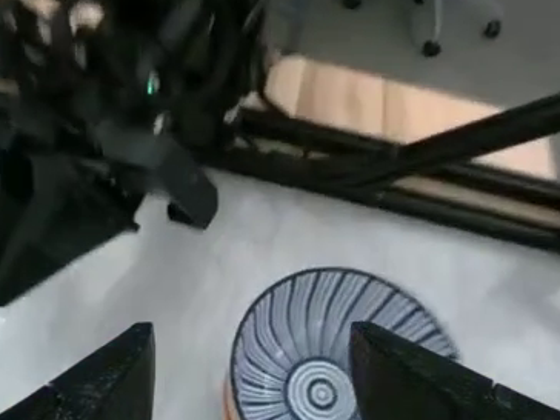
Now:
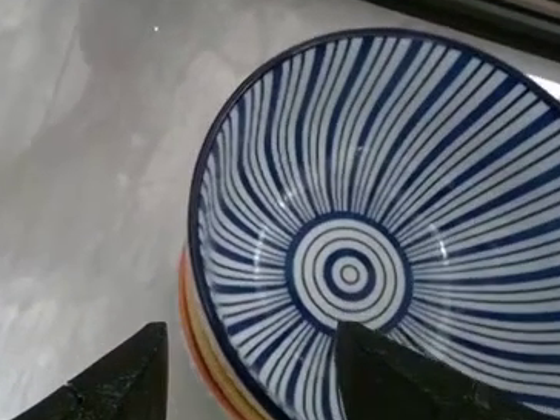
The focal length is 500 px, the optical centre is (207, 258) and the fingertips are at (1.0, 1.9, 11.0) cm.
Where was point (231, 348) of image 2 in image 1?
out of view
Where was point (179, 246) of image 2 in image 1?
[221, 379]
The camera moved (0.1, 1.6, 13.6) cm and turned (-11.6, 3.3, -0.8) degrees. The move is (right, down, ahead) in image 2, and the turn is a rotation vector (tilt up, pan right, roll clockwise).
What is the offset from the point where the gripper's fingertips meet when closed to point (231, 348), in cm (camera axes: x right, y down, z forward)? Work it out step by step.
Same point in image 1: out of view, so can't triangulate
Depth by eye ~ 12.1 cm
Right of the camera = (x - centre x) * depth / focal length = (231 - 207) * 12.1 / 500 = 0.6 cm
Down from the camera = (y - centre y) * depth / focal length = (348 - 258) * 12.1 / 500 = 2.2 cm
From the fingertips = (right, down, depth) - fingertips = (0.6, 2.2, 12.1) - (1.0, 1.9, 11.0) = (-0.4, 0.3, 1.1) cm
Between the fingers? maybe
